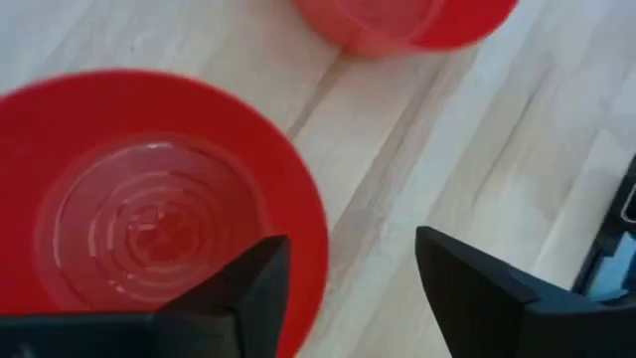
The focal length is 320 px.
From the fingertips, the distance to the red bowl at (x=149, y=208) comes to 9 centimeters.
